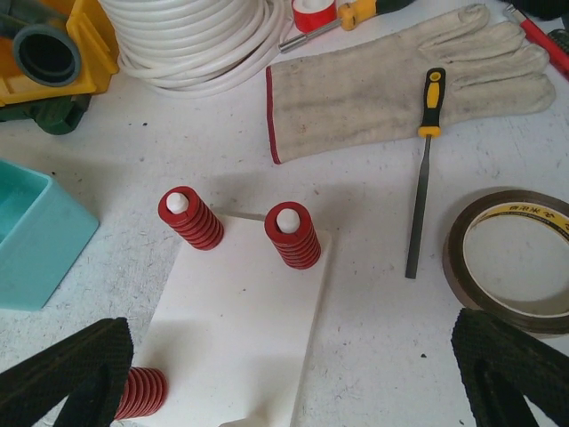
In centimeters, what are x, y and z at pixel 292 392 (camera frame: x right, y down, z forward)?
(0.6, 11.5, 21.9)

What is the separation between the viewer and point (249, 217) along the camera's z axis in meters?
0.301

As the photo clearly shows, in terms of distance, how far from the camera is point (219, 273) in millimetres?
266

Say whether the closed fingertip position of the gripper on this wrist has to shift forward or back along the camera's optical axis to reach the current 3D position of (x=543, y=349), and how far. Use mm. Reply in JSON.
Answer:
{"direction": "back", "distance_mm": 30}

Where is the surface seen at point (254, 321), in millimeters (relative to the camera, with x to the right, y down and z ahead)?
(-19, 78, 245)

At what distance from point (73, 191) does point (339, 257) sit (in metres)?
0.279

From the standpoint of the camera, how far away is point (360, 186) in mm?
294

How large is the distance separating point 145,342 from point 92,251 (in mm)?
111

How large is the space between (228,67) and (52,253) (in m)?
0.248

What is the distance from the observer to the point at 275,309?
9.70 inches

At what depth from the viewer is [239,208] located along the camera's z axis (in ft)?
1.007

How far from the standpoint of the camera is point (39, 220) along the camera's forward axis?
264mm

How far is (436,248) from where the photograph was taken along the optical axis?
257mm

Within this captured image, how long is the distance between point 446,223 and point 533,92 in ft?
0.439

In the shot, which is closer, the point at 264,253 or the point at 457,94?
the point at 264,253

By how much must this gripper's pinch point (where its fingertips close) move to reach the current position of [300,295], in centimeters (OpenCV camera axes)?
(1.3, 2.7, 15.2)

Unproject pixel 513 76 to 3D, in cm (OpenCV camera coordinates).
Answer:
(19.7, -11.6, 29.1)

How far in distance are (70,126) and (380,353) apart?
395mm

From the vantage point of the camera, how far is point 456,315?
23.4 cm

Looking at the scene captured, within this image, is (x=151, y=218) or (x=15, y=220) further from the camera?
(x=15, y=220)

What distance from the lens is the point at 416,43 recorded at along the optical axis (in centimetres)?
33.3

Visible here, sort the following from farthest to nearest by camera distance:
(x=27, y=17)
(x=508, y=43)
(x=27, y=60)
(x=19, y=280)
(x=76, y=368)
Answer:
(x=27, y=17) → (x=27, y=60) → (x=508, y=43) → (x=19, y=280) → (x=76, y=368)

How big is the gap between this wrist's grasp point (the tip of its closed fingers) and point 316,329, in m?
0.162

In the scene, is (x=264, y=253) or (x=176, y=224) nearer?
(x=176, y=224)

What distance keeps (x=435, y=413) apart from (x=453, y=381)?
2.3 centimetres

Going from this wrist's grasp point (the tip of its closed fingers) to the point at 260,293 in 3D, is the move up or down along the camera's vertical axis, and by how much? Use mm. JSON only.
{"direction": "down", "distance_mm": 26}

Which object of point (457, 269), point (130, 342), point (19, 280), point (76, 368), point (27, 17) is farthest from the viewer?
point (27, 17)
